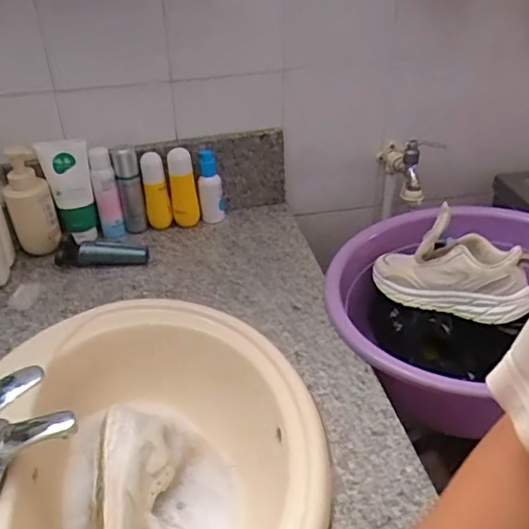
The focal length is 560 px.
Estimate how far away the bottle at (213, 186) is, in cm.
105.9
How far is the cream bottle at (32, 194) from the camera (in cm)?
98.1
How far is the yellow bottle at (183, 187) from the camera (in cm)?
105.4
